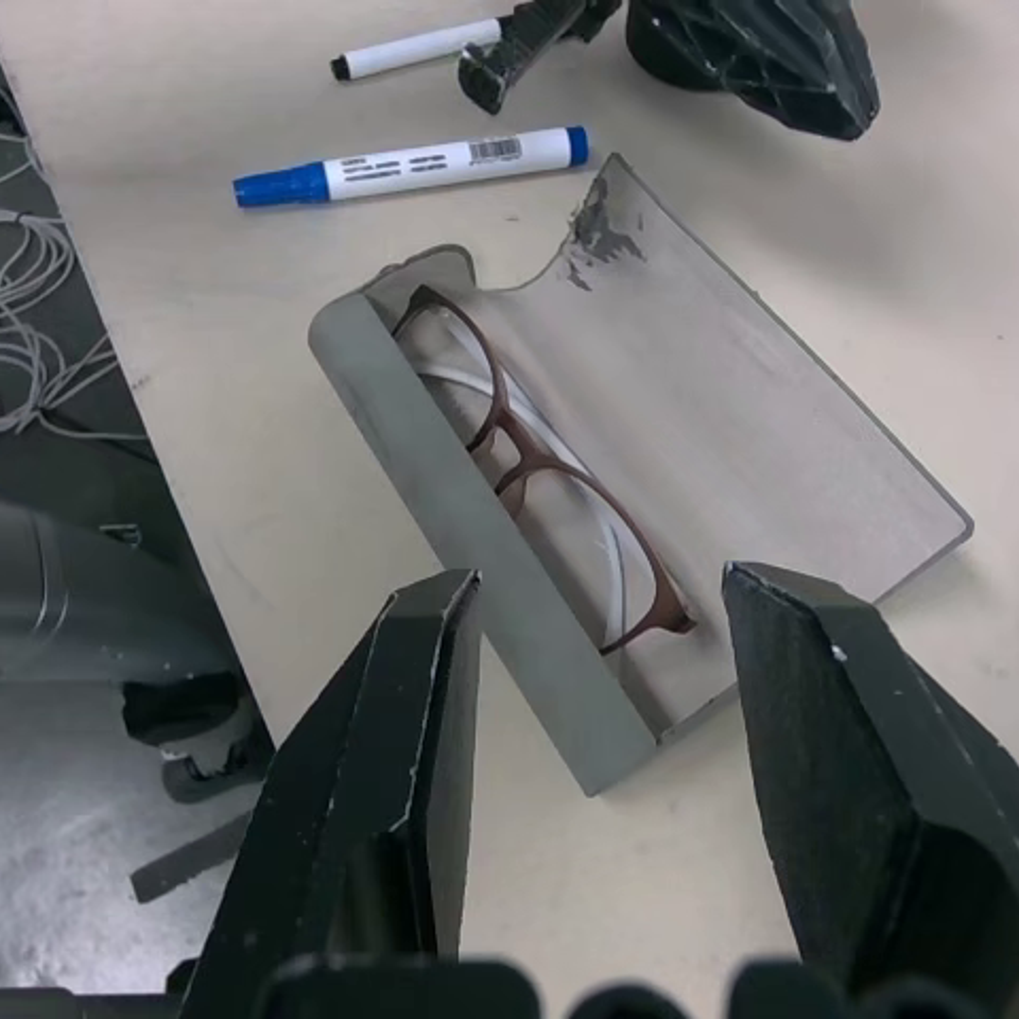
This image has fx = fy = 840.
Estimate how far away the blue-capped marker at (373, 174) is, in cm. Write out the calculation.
Physical size ≈ 12.1 cm
Opposite edges: (233, 195), (588, 144)
Size in pixels = √((588 - 233)² + (195 - 144)²) = 359 px
Depth = focal length × physical size / size in pixels = 840 × 12.1 / 359 = 28.3 cm
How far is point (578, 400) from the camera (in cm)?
25.0
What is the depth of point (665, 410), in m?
0.245
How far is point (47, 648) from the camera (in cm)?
45.6
